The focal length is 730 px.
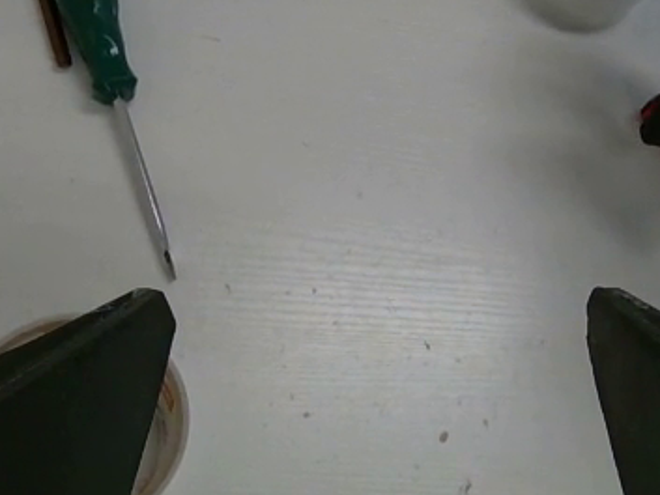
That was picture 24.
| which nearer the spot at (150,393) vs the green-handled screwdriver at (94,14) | the spot at (150,393) |
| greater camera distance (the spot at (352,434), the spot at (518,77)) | the spot at (518,77) |
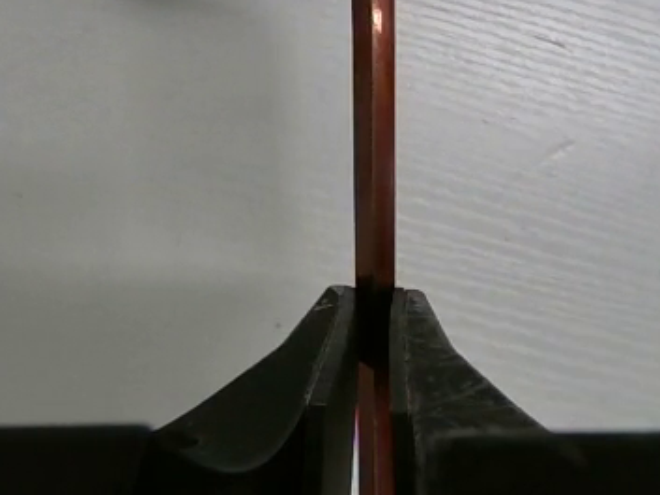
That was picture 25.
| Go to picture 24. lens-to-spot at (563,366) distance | 39.3 cm |
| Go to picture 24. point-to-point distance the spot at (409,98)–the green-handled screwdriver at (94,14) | 17.8 cm |
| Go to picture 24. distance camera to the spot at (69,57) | 39.1 cm |
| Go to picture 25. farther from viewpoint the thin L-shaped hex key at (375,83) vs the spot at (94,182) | the spot at (94,182) |
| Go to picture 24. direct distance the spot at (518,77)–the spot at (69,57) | 26.4 cm |
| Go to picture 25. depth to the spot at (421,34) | 19.9 cm |
